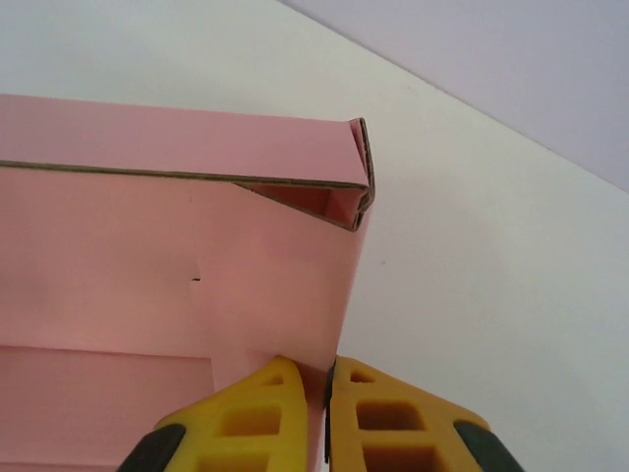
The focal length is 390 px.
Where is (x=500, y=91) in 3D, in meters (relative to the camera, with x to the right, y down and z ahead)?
(0.195, -0.152, 0.404)

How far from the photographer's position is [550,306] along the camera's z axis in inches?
13.93

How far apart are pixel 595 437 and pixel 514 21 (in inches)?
14.33

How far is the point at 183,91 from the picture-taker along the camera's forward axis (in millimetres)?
354

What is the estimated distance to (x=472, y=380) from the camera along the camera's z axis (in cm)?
30.7

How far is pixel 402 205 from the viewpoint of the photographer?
36.0 centimetres

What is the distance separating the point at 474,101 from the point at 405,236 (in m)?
0.196

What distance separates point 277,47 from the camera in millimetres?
405

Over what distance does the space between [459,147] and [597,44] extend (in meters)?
0.140

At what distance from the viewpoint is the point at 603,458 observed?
306 mm

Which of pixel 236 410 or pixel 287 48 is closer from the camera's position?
pixel 236 410

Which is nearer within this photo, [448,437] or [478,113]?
[448,437]

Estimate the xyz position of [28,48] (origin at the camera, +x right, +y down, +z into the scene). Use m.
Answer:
(-0.253, -0.164, 0.334)

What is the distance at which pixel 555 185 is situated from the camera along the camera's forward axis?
1.378 ft

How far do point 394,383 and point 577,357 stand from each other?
13.69 inches

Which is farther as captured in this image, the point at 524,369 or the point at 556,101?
the point at 556,101

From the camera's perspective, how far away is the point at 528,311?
34.6 centimetres

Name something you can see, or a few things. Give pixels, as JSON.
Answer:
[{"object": "upright pink wall", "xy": [197, 275]}]
